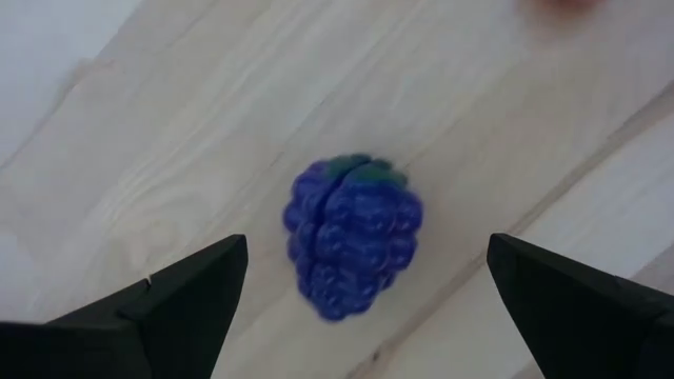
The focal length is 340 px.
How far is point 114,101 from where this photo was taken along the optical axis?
0.523 feet

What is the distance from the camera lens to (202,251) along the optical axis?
0.299 feet

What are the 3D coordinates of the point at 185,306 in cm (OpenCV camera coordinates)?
(-3.3, 2.4, 7.2)

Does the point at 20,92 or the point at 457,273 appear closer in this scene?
the point at 457,273

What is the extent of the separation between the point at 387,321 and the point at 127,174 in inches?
5.46

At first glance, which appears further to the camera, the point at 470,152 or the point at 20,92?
the point at 20,92

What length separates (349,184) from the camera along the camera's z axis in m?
0.108

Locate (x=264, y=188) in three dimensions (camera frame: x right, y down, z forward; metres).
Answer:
(-0.034, -0.002, 0.153)

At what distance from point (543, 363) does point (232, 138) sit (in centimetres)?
13.9

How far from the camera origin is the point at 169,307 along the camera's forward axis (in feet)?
0.218

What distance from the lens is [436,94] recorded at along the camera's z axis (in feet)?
0.465

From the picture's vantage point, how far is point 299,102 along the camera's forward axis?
0.149 metres

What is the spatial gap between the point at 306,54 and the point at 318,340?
128 millimetres

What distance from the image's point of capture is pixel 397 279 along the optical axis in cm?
14.8

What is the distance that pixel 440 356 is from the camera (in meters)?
0.148

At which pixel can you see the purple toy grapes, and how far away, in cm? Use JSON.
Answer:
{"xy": [353, 250], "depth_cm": 10.8}

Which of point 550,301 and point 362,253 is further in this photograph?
point 362,253
